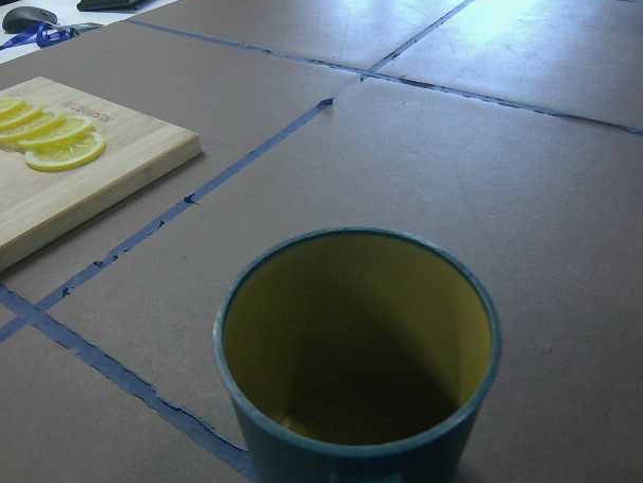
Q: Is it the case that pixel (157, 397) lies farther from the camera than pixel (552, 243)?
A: no
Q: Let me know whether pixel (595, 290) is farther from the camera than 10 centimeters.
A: yes
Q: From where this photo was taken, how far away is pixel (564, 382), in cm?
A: Approximately 23.3 centimeters.
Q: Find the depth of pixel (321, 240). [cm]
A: Around 17.3 centimeters.
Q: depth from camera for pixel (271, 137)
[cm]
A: Roughly 42.7 centimeters.
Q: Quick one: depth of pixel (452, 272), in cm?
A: It's 16.0 centimeters away.
